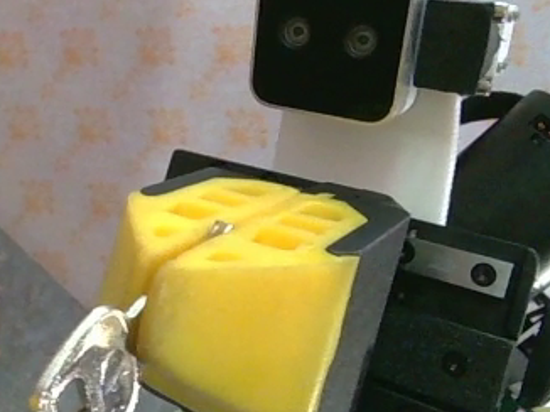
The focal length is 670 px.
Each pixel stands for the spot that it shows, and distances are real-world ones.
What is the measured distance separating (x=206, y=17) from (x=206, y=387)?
2.259 ft

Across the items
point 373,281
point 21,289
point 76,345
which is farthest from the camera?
point 21,289

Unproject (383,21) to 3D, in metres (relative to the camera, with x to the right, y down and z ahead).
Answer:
(0.026, -0.045, 0.166)

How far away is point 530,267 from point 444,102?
48 mm

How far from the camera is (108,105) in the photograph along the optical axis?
0.78 m

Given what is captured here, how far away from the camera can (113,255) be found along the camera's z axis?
0.398 feet

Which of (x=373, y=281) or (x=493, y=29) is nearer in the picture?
(x=373, y=281)

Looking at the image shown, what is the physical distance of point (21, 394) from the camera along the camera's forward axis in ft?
1.97

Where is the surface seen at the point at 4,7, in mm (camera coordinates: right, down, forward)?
(-330, -243, 772)

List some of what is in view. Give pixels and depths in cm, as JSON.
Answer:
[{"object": "keys", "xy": [86, 379], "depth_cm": 9.2}]

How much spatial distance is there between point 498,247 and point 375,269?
0.05 meters

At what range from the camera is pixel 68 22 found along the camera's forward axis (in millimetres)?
767

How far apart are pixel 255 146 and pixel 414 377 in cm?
62.1

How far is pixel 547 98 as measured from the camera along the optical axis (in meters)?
0.24

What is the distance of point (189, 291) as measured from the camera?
10.2cm

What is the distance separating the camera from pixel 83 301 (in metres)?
0.84

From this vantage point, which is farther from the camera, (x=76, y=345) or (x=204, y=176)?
(x=204, y=176)

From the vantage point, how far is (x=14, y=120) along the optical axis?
2.636 feet
